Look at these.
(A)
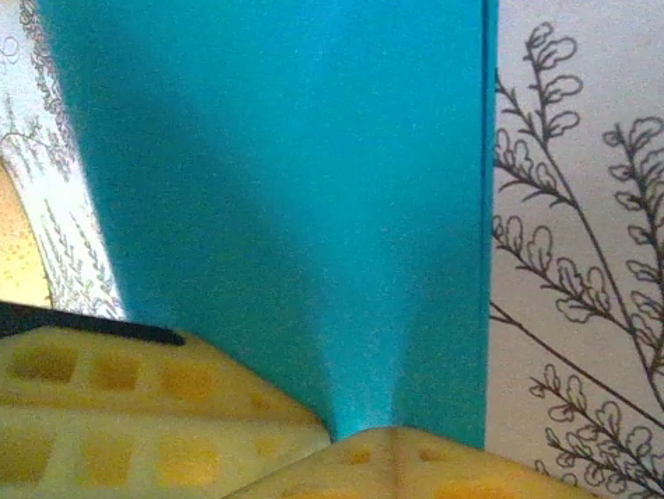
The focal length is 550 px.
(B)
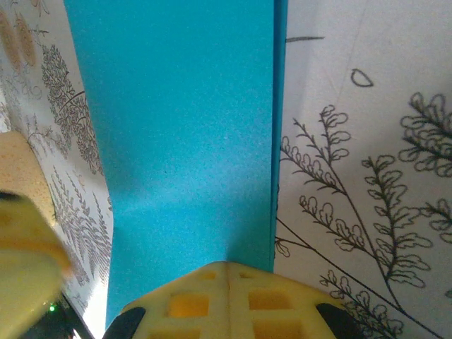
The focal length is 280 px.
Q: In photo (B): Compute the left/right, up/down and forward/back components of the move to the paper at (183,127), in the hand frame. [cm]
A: 1.4 left / 4.9 up / 0.7 forward
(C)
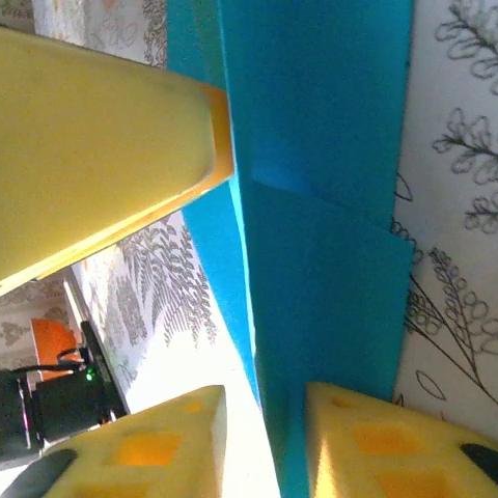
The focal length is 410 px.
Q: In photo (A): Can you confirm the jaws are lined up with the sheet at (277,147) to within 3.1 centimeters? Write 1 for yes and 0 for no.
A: 0
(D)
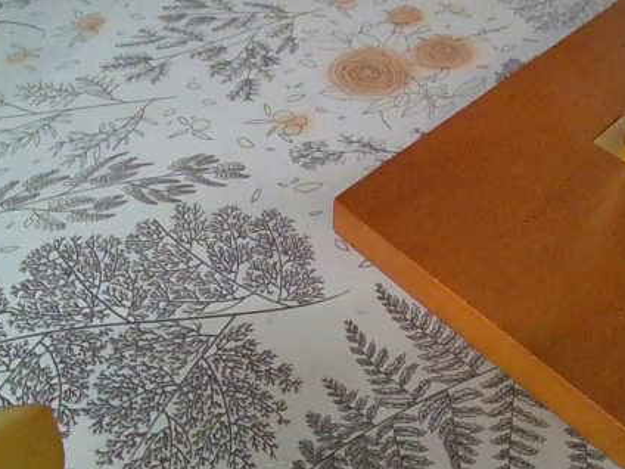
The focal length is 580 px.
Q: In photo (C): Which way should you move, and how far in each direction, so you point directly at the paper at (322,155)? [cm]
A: 1.0 right / 5.5 up
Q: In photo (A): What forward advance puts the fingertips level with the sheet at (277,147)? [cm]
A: 1.9
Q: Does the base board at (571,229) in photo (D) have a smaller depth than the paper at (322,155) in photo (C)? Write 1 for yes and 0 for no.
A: 0
